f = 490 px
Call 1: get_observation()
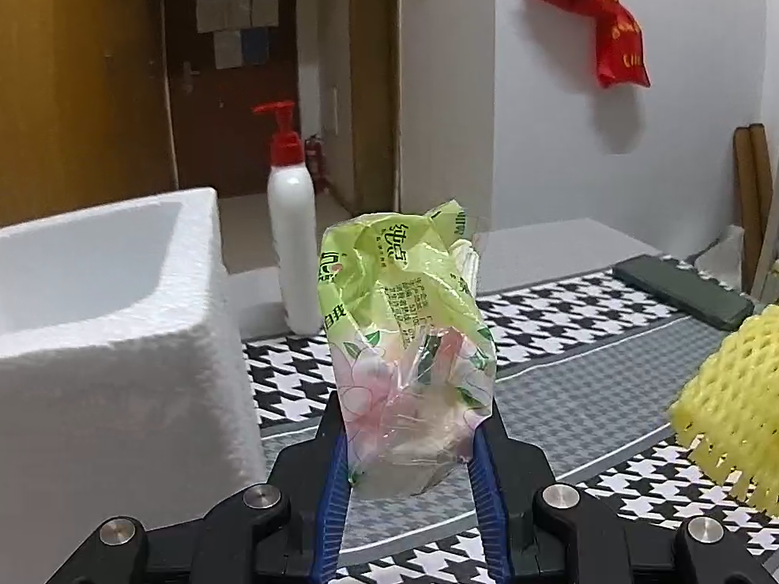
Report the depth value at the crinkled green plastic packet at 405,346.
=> 11.1 centimetres
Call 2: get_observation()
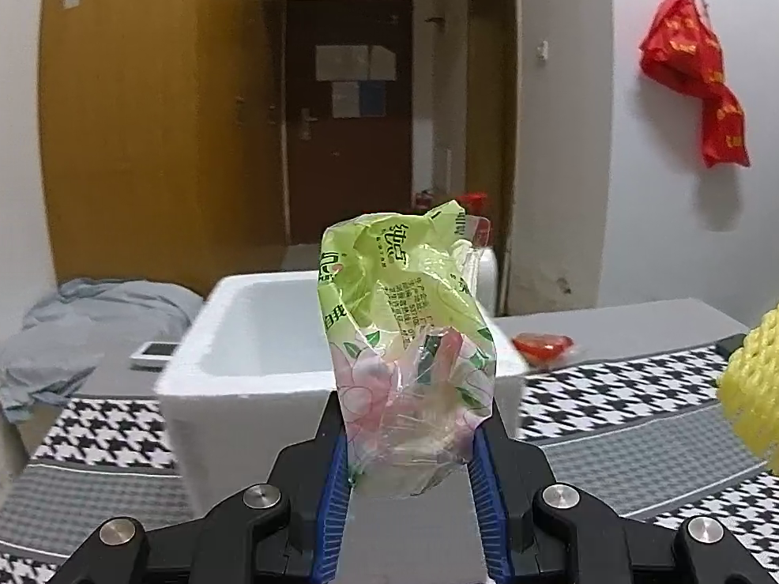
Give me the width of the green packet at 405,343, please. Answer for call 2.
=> 3.8 centimetres
